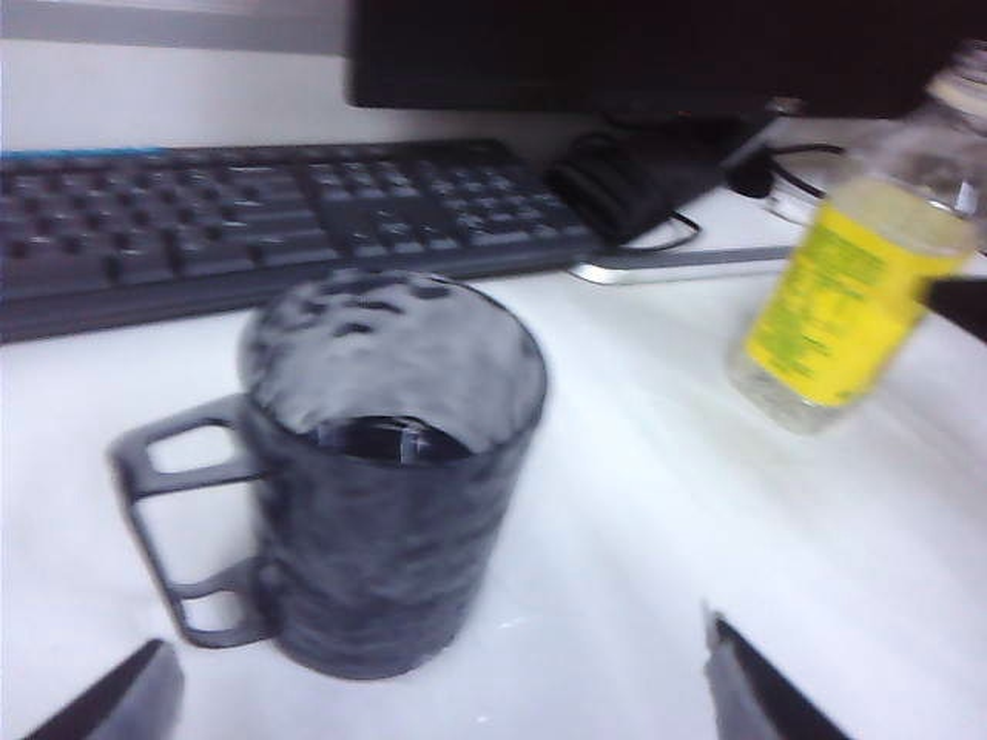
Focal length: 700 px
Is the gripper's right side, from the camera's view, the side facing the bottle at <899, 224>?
yes
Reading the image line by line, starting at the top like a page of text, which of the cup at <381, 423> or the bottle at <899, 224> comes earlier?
the bottle
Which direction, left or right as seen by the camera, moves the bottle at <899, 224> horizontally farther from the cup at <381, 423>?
right
